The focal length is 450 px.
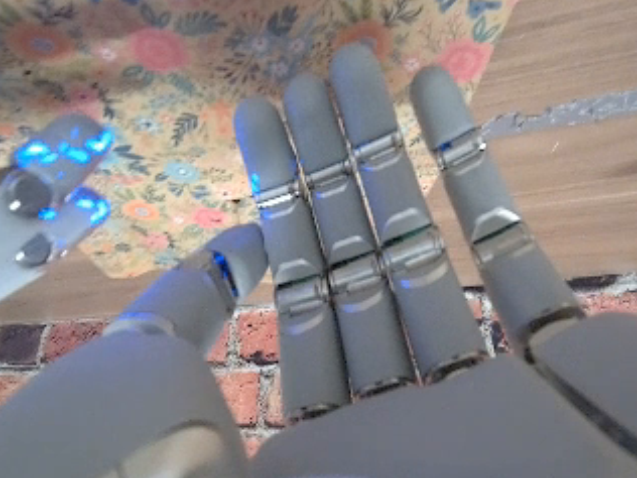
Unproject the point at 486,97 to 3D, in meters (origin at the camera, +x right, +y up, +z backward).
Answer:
(0.083, 0.063, -0.228)

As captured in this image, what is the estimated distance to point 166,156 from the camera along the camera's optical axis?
0.732 ft

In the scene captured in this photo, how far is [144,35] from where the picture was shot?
0.167 m

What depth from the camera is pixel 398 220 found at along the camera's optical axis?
0.111 meters

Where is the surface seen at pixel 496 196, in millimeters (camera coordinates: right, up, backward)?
(43, 9, -110)

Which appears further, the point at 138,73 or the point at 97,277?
the point at 97,277

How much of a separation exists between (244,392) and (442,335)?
45.3cm

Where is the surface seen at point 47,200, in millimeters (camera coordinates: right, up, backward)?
(-66, 8, -110)

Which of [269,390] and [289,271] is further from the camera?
[269,390]

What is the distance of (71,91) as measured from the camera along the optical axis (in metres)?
0.185

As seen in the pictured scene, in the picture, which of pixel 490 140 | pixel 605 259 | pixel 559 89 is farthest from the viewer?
pixel 605 259

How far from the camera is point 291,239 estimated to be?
0.118m

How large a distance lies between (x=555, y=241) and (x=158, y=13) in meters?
0.342

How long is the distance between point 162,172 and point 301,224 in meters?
0.140

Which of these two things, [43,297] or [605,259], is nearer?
[605,259]

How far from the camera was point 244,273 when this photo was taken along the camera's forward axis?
123 millimetres

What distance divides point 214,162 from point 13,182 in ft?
0.418

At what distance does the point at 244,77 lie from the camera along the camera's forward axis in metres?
0.188

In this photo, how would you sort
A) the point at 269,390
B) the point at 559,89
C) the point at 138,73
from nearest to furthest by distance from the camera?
the point at 138,73
the point at 559,89
the point at 269,390

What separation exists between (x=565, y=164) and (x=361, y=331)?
232 mm

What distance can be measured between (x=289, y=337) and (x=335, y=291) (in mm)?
16

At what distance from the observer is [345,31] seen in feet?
0.560

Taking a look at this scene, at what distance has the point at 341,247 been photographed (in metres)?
0.115
